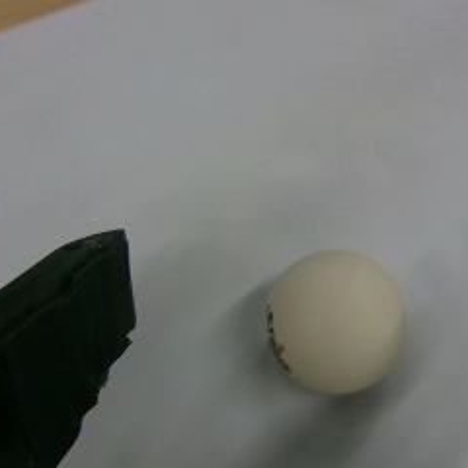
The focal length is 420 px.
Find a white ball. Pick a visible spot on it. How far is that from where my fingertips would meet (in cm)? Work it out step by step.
Where the fingertips would meet: pixel (334, 258), depth ≈ 11.2 cm
White ball: pixel (334, 303), depth ≈ 10.4 cm
Ahead = object depth − fingertip depth = 10.4 − 11.2 = -0.8 cm
Right of the fingertips ≈ -0.1 cm
Down from the fingertips ≈ 1.0 cm
Distance = √(ahead² + right² + down²) = √((-0.8)² + (-0.1)² + 1.0²) = 1.3 cm
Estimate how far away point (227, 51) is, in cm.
20.6
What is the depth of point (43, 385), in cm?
6.4
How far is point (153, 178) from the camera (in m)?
0.163
